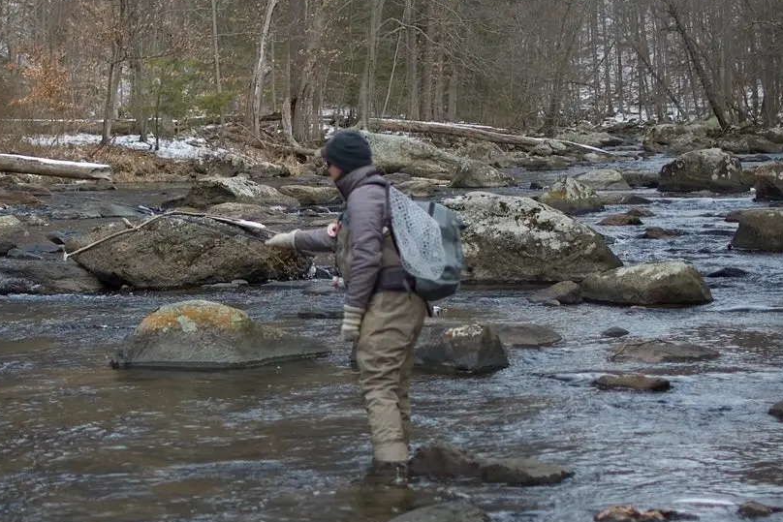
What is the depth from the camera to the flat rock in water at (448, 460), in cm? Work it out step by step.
Opposite edges: (410, 460), (478, 464)
True size across the view ~ 31.3 cm
Apparent size = sqrt((478 - 410)**2 + (464 - 460)**2) = 68 px
Focal length ~ 1400 px
Distance = focal length * true size / apparent size = 1400 * 31.3 / 68 = 644.4 cm
